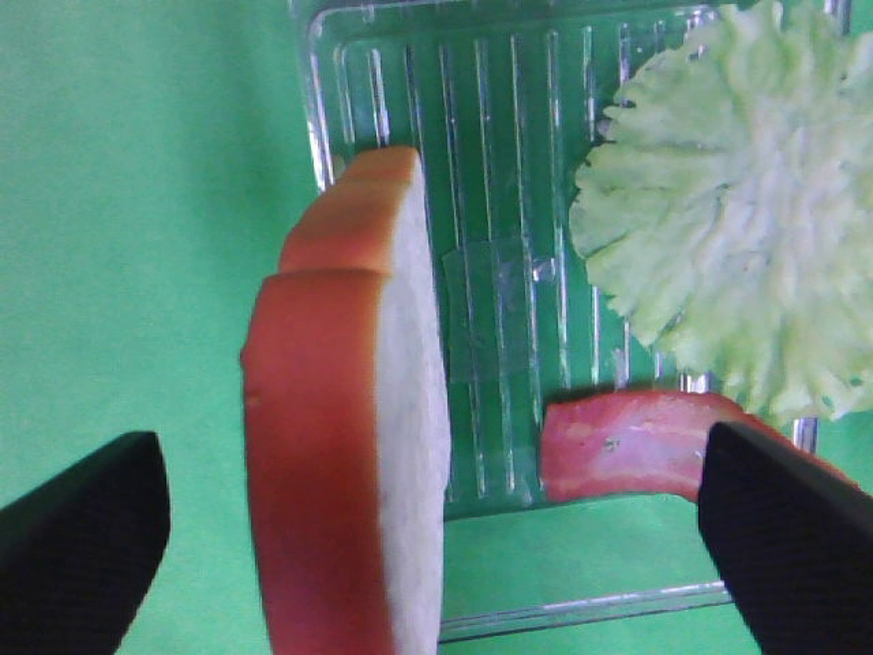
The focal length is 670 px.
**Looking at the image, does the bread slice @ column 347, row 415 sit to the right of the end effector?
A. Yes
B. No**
B

